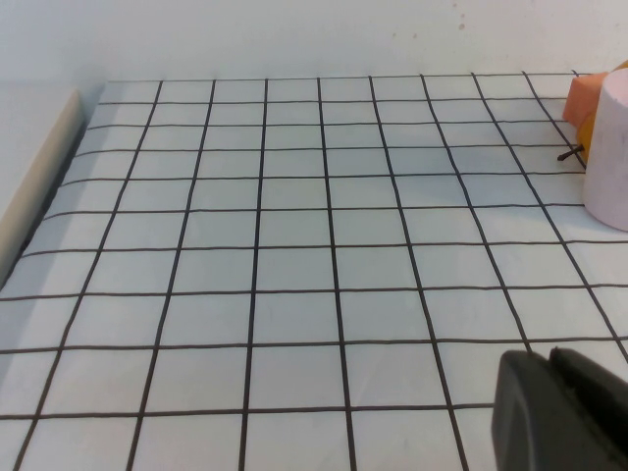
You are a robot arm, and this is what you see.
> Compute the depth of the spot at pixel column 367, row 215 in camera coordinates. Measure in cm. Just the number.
42.0
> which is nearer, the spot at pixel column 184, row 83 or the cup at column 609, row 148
cup at column 609, row 148
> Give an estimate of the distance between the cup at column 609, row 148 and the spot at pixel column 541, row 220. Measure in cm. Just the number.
6.5
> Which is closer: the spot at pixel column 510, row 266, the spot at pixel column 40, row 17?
spot at pixel column 510, row 266
